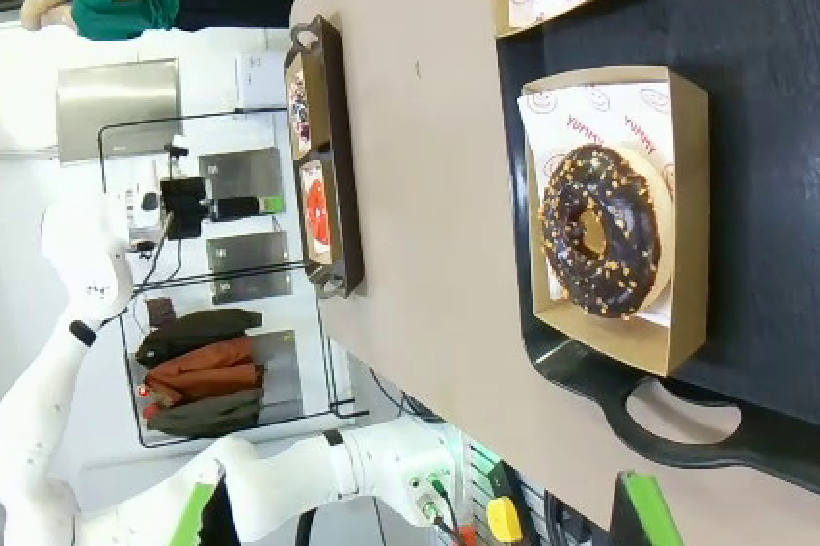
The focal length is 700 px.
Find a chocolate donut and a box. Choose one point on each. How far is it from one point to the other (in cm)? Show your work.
Chocolate donut: at (601, 197), depth ≈ 34.4 cm
Box: at (651, 346), depth ≈ 33.1 cm
Difference in the image plane ≈ 7.8 cm
Depth difference = 34.4 - 33.1 = 1.3 cm
Straight-line distance = sqrt(difference in the image plane^2 + depth difference^2) = sqrt(7.8^2 + 1.3^2) = 7.9 cm
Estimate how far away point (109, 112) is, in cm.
403.1
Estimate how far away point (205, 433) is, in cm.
437.6
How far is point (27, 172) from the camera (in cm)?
389.1
